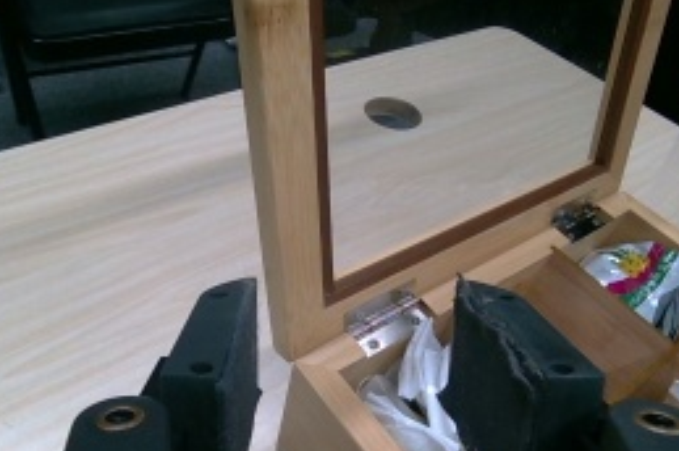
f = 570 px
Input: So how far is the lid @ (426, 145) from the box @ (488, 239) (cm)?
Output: About 6.3 centimetres apart.
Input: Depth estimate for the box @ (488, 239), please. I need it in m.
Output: About 0.262 metres.
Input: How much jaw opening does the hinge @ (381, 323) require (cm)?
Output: 1.9 centimetres, roughly.
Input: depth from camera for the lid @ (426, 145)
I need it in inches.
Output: That's 8.8 inches.
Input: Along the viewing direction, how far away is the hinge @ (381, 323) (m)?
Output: It's 0.234 metres away.
